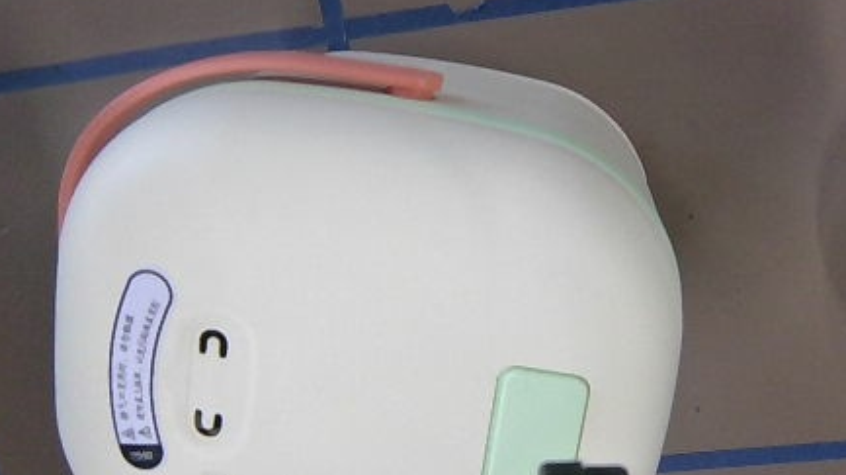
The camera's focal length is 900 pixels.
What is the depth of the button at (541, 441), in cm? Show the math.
Physical size ≈ 2.5 cm
Edge pixels: (490, 433), (577, 448)
Size in pixels = √((577 - 490)² + (448 - 433)²) = 88 px
Distance = focal length · physical size / size in pixels = 900 · 2.5 / 88 = 25.6 cm
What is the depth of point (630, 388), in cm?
25.6
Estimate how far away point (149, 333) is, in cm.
25.7
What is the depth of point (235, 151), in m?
0.250
